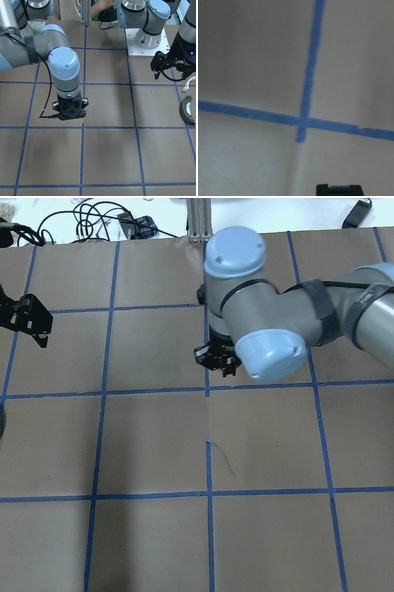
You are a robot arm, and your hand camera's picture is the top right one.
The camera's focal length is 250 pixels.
[request] Compute the depth of pixel (260, 85) in camera coordinates. Report lengths in inches.
[reply] 10 inches.
[request] How far from the camera would you say pixel (278, 157) is, in inches?
[reply] 10 inches.
[request] Distance, pixel (202, 7) to pixel (260, 85), in inches?
[reply] 4 inches.
[request] Please give distance of pixel (278, 157) from pixel (360, 20). Report lengths in inches.
[reply] 6 inches.
[request] Depth reading at pixel (265, 118), in inches?
[reply] 10 inches.
